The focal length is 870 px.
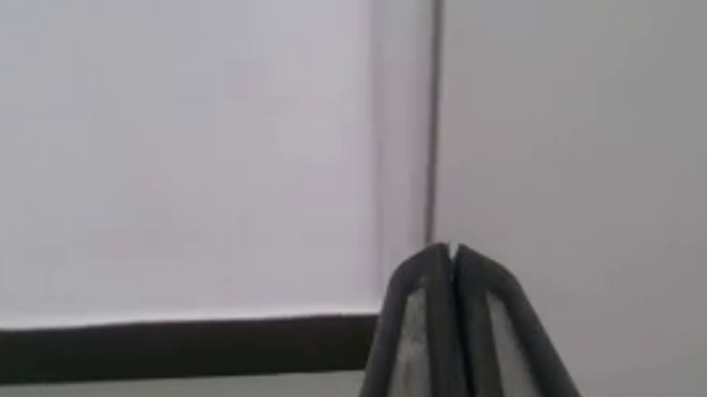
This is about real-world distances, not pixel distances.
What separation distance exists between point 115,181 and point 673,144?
51.7cm

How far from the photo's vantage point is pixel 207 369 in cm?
92.5

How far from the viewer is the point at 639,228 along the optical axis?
1.789 feet

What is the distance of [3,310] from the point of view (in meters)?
0.88

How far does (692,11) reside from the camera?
18.60 inches

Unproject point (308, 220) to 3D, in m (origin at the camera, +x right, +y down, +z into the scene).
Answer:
(-0.046, 0.024, 0.857)

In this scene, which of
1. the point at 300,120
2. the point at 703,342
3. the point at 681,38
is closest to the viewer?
the point at 681,38

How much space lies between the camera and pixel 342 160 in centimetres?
82.7

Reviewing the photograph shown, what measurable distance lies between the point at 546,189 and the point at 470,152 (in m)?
0.06

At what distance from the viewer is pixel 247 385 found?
0.91m

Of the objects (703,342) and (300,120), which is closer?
(703,342)

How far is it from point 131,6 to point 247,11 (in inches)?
3.79

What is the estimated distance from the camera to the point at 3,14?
0.74 metres

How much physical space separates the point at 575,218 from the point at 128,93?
0.43m

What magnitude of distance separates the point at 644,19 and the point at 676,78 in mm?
43

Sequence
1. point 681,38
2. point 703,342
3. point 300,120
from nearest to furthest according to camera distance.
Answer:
point 681,38
point 703,342
point 300,120

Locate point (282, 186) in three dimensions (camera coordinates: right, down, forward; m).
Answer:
(-0.070, -0.009, 0.837)

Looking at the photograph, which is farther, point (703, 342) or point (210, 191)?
point (210, 191)

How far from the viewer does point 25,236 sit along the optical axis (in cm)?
84.3

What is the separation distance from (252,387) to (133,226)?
214 millimetres

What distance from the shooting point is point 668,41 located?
0.48 meters

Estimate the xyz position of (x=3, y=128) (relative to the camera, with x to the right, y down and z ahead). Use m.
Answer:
(-0.313, -0.061, 0.788)
